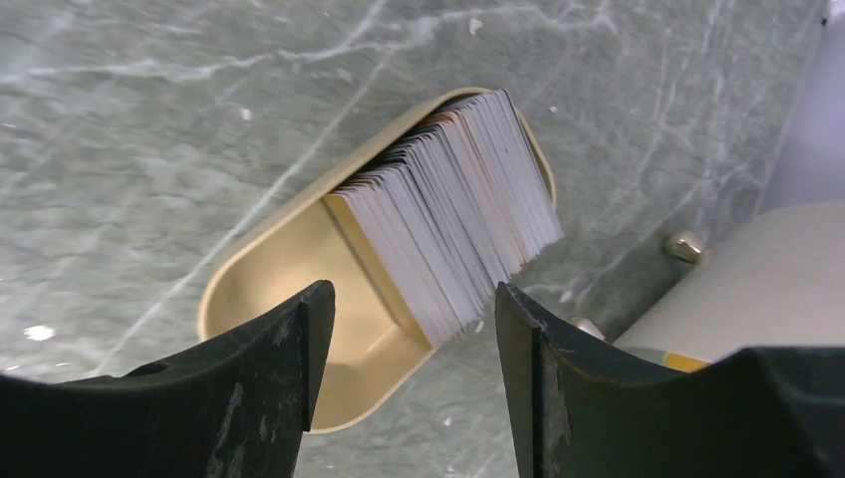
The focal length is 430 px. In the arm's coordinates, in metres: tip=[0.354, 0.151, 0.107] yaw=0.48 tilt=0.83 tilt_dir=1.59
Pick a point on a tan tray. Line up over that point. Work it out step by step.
Tan tray: at (306, 246)
Going straight down, the gripper lands at: (343, 248)
Offset right in the picture ≈ -0.020 m
Offset up in the picture ≈ 0.003 m
Picture right, in the arm's axes = (cos(yaw), sin(yaw)) = (cos(0.48), sin(0.48)) = (0.887, 0.462)
Picture up, in the arm's axes = (-sin(yaw), cos(yaw)) = (-0.462, 0.887)
Move = offset right × picture right + offset up × picture up = -0.020 × (0.887, 0.462) + 0.003 × (-0.462, 0.887) = (-0.019, -0.007) m
Target = tip + move = (0.354, 0.151) + (-0.019, -0.007) = (0.335, 0.144) m
Length of the move = √((-0.019)² + (-0.007)²) = 0.02025 m
Lined up already (within 0.02 m)? 0.02025 ≥ 0.02, so no
